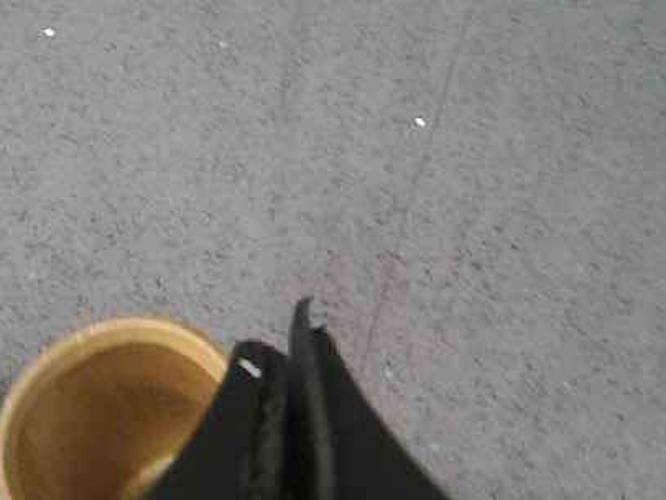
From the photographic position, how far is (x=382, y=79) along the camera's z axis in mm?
524

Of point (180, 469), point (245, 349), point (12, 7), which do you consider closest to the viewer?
point (180, 469)

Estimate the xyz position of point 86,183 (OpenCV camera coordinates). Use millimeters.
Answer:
(-149, -40, 478)

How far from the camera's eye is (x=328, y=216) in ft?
1.521

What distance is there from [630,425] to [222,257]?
217 millimetres

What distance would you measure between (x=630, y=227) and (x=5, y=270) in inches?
13.59

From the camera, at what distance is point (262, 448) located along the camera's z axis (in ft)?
0.282

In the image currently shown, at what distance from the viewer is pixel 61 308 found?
43.1 cm

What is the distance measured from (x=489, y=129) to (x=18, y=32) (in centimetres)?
33.3

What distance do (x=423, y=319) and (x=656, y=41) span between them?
26.3 cm

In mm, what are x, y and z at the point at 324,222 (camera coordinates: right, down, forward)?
(-5, -15, 462)

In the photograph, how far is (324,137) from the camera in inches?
19.55

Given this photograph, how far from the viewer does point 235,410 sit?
92mm

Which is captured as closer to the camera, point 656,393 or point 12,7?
point 656,393

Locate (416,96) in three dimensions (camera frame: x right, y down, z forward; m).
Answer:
(0.053, -0.098, 0.515)

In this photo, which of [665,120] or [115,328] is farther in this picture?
[665,120]

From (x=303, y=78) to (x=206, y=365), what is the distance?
0.966 feet

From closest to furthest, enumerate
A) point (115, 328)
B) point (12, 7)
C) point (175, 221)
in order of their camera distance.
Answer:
point (115, 328)
point (175, 221)
point (12, 7)

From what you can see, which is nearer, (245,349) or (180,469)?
(180,469)

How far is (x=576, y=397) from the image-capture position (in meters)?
0.405

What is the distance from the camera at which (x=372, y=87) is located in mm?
520

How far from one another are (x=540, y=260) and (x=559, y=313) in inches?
1.26

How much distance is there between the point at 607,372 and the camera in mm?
412
